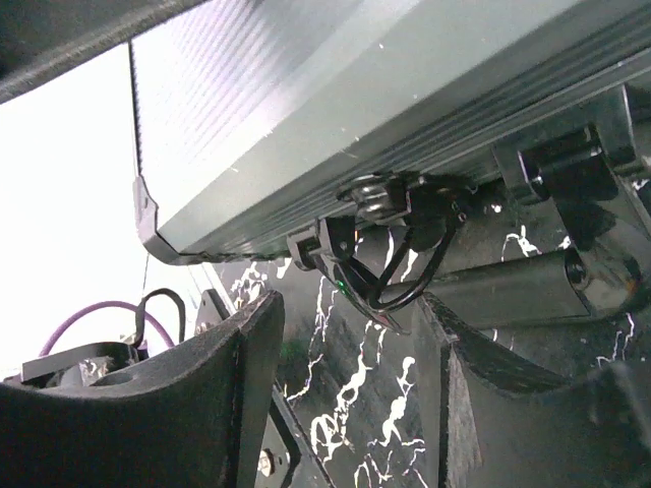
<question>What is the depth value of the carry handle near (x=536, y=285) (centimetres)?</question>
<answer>13.9 centimetres</answer>
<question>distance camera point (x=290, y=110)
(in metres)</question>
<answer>0.117 metres</answer>
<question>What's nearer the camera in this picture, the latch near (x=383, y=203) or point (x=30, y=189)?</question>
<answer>the latch near (x=383, y=203)</answer>
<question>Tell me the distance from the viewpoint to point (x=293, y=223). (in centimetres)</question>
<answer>19.5 centimetres</answer>
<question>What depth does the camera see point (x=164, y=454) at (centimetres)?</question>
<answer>6.6 centimetres</answer>
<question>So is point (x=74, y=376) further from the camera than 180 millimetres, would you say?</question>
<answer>yes</answer>
